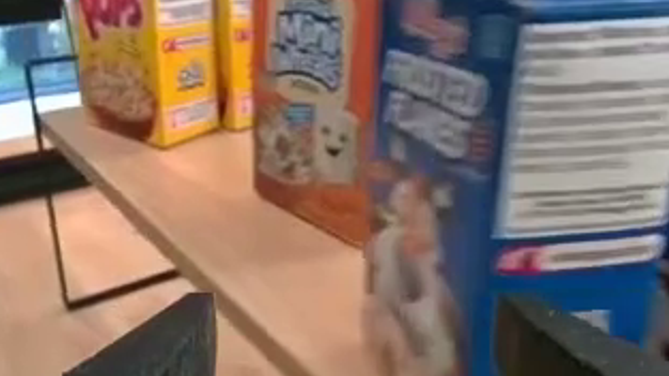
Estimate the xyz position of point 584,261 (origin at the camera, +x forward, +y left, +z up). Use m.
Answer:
(0.144, -0.051, -0.015)

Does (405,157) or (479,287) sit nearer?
(479,287)

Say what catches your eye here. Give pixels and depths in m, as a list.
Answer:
- blue boxes [539,199]: 0.137 m

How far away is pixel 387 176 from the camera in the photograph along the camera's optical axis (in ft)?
0.606

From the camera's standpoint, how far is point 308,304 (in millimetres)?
246

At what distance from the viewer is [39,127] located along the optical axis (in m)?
0.431

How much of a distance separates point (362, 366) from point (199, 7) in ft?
0.738

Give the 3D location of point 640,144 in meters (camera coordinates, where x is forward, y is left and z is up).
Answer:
(0.136, -0.058, 0.008)

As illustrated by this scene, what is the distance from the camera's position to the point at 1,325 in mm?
467

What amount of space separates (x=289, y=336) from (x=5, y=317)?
13.15 inches

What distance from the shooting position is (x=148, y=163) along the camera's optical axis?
14.24 inches

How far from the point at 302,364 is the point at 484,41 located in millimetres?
126

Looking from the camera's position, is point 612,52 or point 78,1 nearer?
point 612,52

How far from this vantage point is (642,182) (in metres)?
0.139

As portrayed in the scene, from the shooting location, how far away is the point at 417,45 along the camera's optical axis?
0.159 metres

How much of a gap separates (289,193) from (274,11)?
0.257ft

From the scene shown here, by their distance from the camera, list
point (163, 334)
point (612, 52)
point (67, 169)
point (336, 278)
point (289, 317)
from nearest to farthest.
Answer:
1. point (163, 334)
2. point (612, 52)
3. point (289, 317)
4. point (336, 278)
5. point (67, 169)

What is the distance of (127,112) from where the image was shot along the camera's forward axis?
1.262 feet
